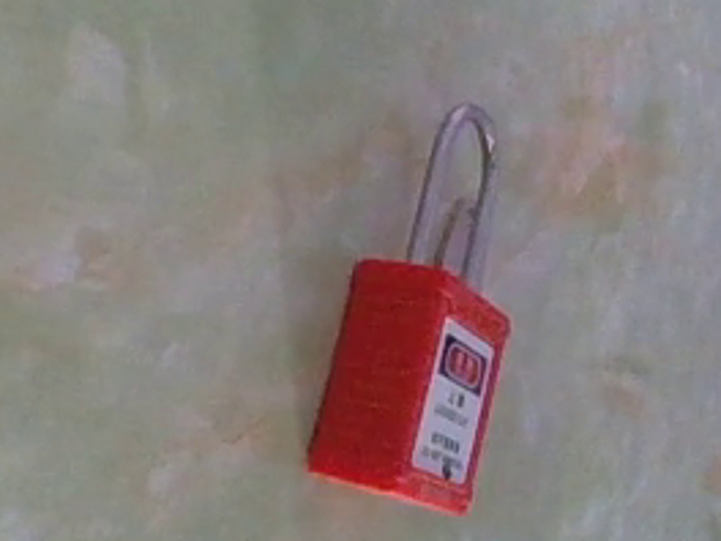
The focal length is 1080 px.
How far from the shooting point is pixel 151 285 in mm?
169

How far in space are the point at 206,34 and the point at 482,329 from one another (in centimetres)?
9.2

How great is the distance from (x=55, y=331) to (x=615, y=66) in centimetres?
24.6

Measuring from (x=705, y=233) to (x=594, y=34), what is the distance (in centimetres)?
17.2

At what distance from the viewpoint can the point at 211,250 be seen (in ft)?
0.595

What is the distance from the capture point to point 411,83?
235 mm

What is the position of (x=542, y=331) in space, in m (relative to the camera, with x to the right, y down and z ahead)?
(0.052, 0.018, 0.319)

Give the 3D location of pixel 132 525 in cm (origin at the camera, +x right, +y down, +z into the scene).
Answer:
(-3.7, 4.1, 17.1)

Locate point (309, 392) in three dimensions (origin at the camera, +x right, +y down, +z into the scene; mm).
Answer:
(-10, 24, 213)

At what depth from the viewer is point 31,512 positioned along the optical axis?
151mm

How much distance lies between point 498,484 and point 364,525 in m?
0.073

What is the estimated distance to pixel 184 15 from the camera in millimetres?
169

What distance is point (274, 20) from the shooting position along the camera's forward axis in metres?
0.190

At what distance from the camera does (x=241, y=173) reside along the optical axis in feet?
0.612

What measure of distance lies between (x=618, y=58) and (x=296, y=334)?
0.629 feet

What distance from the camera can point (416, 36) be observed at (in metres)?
0.236

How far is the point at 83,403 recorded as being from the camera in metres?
0.159
